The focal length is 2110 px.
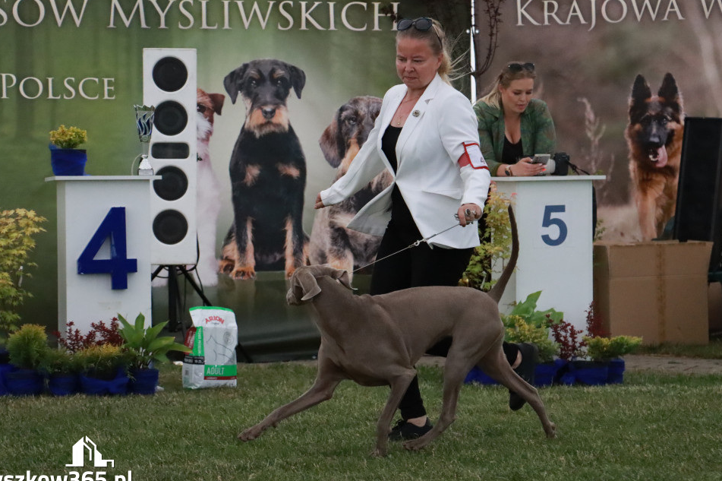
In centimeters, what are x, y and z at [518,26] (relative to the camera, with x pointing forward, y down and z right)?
(1697, -172, 127)

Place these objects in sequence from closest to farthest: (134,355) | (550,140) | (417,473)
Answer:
(417,473), (134,355), (550,140)

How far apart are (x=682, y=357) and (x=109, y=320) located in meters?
5.20

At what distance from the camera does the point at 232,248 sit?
16.3 metres

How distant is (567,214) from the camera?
14.4 m

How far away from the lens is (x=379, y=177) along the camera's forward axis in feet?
56.8

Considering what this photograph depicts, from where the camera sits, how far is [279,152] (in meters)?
16.3

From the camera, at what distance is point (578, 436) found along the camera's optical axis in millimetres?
9581

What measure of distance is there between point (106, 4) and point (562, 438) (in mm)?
7490

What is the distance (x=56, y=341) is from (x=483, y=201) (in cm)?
649

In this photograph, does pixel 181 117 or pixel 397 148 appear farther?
pixel 181 117

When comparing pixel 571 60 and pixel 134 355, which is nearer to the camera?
pixel 134 355

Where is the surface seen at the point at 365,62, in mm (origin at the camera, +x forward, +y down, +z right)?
(16548, -1395, 36)

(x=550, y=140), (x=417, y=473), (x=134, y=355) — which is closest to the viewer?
(x=417, y=473)

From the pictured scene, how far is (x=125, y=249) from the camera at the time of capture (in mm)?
13456

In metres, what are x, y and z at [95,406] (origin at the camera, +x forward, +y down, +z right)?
(11.56, 0.91, -1.46)

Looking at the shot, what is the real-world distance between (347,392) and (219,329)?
128cm

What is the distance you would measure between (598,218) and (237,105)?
10.7 feet

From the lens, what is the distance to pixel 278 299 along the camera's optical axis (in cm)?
1658

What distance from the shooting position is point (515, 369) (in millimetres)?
12221

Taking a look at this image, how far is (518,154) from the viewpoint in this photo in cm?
1553

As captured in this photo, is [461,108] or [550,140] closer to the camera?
[461,108]

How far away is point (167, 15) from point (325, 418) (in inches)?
240
